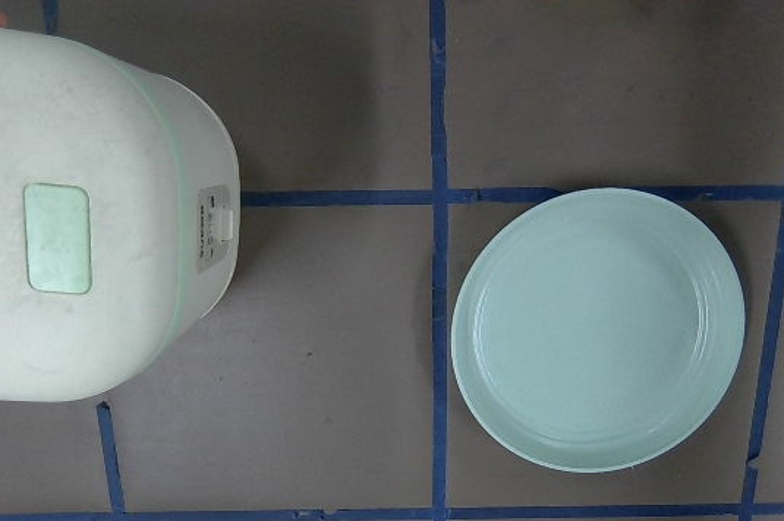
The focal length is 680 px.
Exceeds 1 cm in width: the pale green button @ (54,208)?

Yes.

